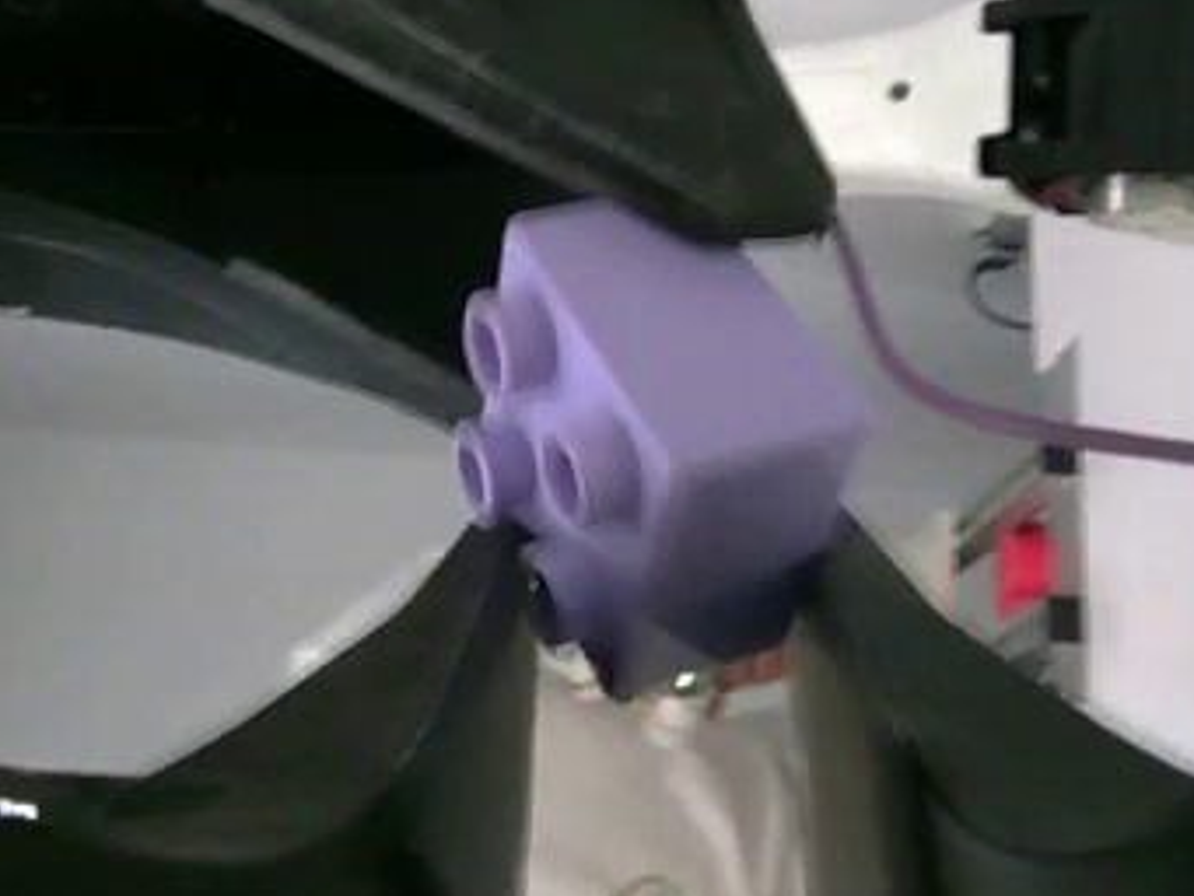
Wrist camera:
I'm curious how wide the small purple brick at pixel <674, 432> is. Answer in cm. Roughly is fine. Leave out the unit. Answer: 3
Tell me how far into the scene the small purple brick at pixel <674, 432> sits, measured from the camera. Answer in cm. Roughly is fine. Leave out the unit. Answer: 11
